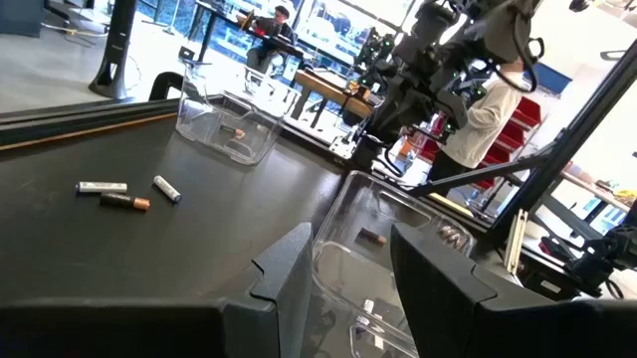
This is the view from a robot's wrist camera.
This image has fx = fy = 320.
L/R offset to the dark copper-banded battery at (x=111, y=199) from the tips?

left 8.6 in

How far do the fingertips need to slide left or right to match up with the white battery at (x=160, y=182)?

left 7.7 in

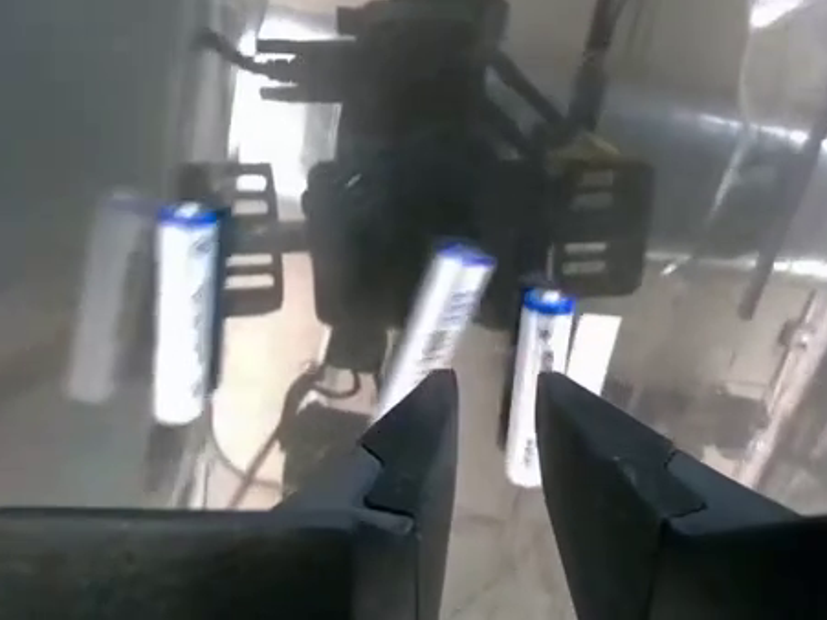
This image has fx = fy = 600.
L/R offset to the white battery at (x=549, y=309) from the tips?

right 0.5 in

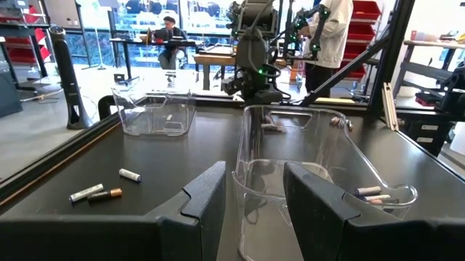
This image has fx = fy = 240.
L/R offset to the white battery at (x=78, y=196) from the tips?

left 9.1 in

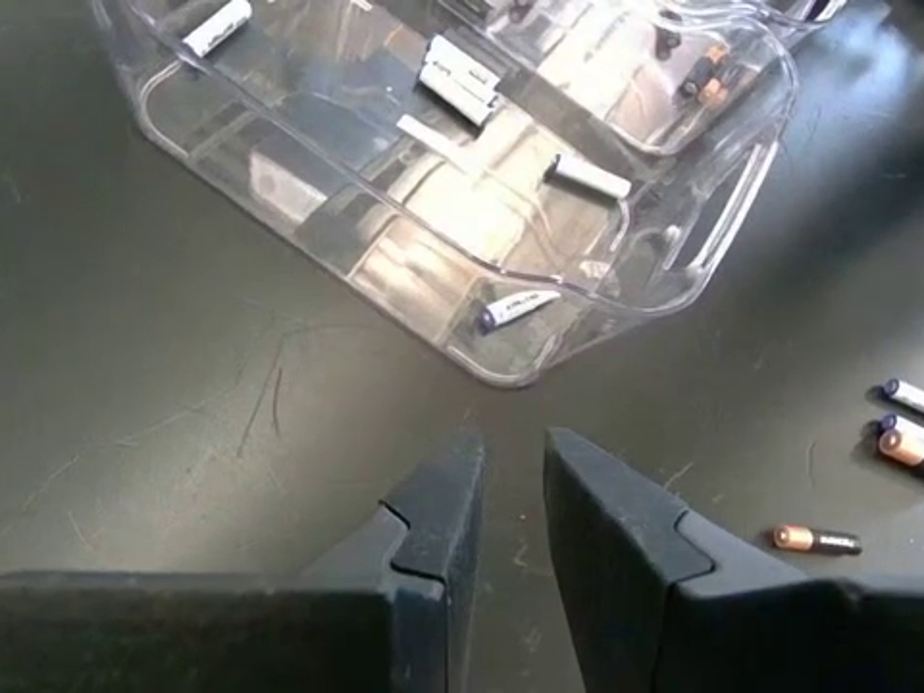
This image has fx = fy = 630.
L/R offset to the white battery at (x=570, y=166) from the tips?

right 2.0 in

